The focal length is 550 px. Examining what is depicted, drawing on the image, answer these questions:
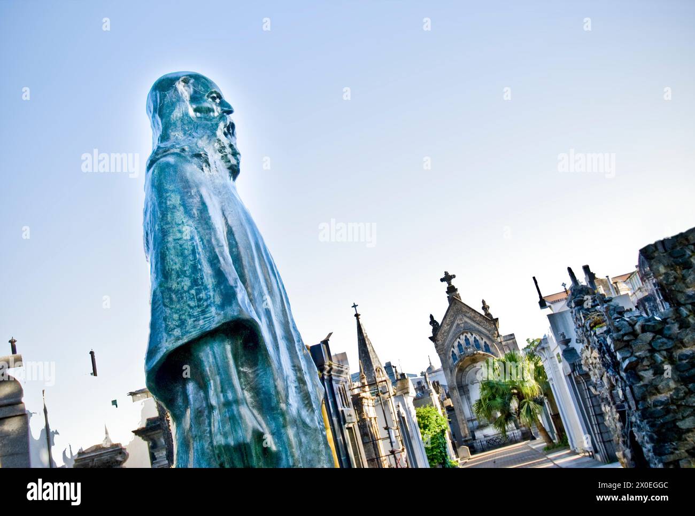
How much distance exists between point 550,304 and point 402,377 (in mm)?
10709

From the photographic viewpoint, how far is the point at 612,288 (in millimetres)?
30031

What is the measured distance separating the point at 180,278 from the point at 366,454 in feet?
71.1

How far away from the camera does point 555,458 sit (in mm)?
25859

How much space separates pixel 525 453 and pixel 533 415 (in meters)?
5.69

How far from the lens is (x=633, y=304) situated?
19094 mm

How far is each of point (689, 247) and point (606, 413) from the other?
5.54m

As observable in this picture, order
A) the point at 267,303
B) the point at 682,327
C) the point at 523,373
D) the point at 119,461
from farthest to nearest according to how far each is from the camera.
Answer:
the point at 523,373 → the point at 682,327 → the point at 119,461 → the point at 267,303

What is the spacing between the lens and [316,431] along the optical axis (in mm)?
2842

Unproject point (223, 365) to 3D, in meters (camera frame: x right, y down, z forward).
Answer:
(-0.57, 0.49, 2.48)

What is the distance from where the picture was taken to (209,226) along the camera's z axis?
2785mm

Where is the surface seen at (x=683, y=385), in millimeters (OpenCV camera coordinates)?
(5233, 1986, 8508)

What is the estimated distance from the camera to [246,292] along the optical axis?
9.14ft

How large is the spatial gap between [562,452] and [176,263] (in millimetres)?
29226

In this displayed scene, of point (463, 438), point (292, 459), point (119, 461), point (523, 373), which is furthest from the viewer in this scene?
point (463, 438)

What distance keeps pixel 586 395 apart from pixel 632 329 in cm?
1099

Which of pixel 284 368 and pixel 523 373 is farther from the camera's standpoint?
pixel 523 373

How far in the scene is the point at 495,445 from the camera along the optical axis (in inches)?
1991

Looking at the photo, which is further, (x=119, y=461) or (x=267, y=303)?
(x=119, y=461)

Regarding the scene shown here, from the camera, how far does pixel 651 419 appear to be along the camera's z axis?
856 centimetres

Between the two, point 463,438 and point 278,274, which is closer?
point 278,274

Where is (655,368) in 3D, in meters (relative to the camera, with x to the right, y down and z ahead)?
(4.89, 1.76, 8.66)

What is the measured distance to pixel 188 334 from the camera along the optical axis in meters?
2.45
